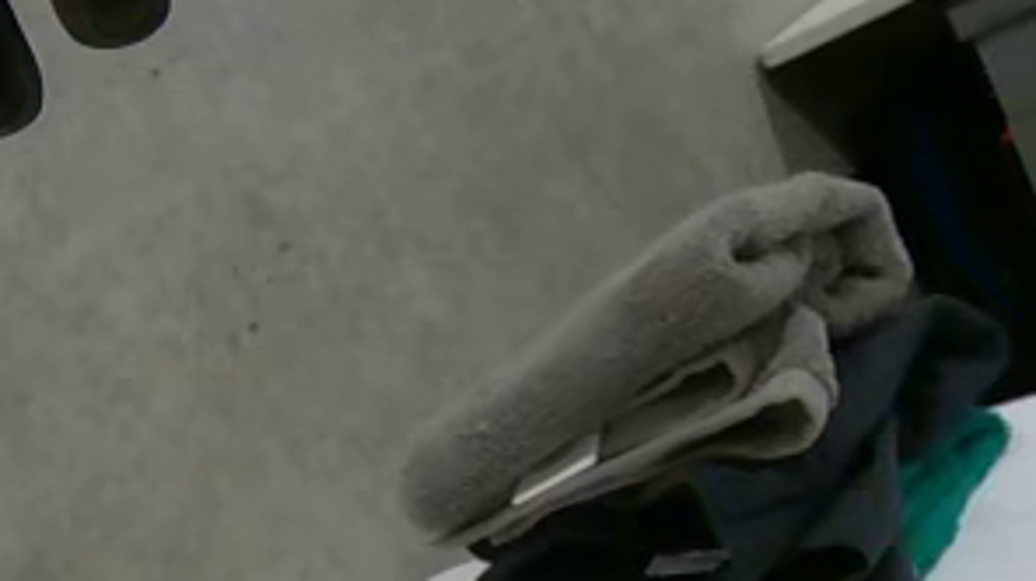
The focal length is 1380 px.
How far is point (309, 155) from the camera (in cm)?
100.5
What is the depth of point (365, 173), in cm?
105.2
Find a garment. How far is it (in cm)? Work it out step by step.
Position in the image: (810, 239)
Opposite edges: (403, 467), (886, 212)
Size in the image = sqrt((886 - 403)^2 + (467 - 212)^2) = 546 px
Real size ≈ 23.7 cm
Distance = focal length * real size / size in the image = 1380 * 23.7 / 546 = 59.9 cm
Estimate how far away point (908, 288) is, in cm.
62.5
